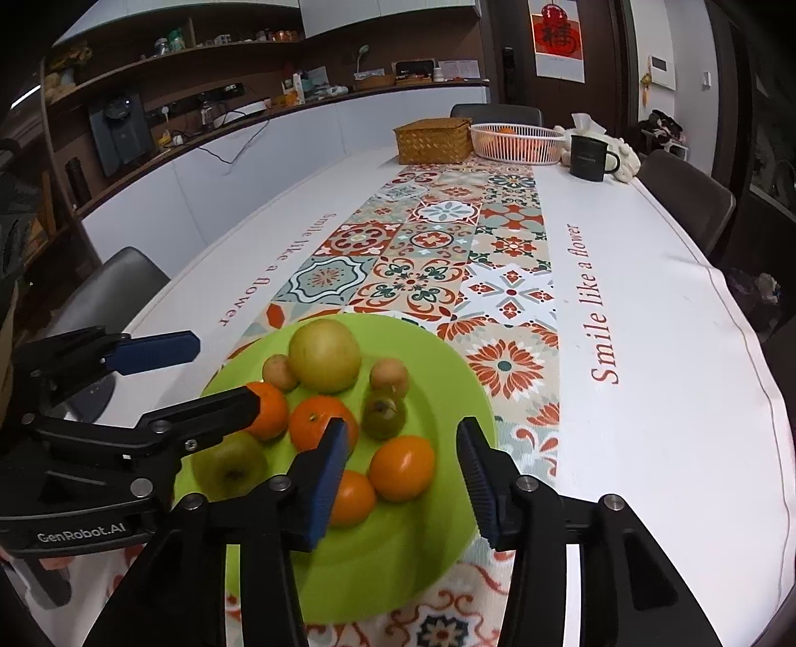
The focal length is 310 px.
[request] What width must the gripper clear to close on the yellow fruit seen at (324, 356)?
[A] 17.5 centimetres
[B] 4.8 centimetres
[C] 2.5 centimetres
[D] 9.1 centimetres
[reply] [B]
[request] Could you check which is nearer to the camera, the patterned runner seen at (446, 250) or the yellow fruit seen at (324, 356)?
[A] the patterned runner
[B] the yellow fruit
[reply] [B]
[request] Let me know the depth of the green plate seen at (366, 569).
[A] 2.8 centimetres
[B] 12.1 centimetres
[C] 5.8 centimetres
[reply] [B]
